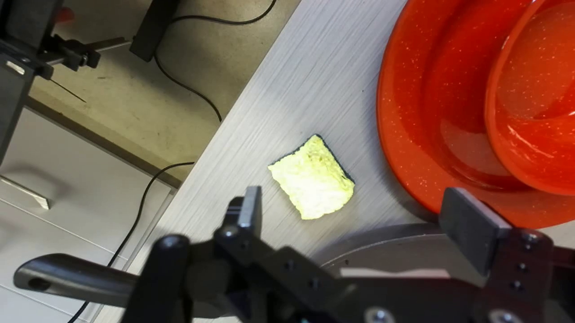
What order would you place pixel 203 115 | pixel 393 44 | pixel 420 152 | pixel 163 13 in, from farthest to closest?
pixel 203 115
pixel 163 13
pixel 420 152
pixel 393 44

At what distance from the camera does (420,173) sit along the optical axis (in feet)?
0.901

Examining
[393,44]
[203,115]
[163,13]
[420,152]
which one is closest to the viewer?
[393,44]

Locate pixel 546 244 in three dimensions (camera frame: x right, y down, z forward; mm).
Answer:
(89, 28, 113)

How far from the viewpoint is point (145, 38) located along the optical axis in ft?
3.477

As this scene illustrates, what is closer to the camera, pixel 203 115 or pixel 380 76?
pixel 380 76

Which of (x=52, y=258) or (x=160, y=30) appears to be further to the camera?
(x=160, y=30)

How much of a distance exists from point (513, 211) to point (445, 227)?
0.569ft

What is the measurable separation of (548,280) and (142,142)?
4.488 ft

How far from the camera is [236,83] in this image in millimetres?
1191

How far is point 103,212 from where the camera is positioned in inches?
38.96

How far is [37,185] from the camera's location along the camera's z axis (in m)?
0.925

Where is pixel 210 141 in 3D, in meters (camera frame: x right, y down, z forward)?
(-0.066, -0.017, 0.284)

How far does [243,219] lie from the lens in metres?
0.127

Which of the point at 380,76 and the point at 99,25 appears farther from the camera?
the point at 99,25

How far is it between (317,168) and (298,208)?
1.67 inches

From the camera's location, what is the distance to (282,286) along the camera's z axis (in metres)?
0.086

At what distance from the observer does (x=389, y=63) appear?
23.6 cm

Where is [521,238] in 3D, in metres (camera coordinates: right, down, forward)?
(0.081, 0.027, 0.114)

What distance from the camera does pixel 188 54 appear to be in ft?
3.762

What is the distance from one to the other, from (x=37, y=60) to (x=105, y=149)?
0.928 metres

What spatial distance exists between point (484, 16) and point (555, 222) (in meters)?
0.181

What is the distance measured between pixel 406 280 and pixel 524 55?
0.237m
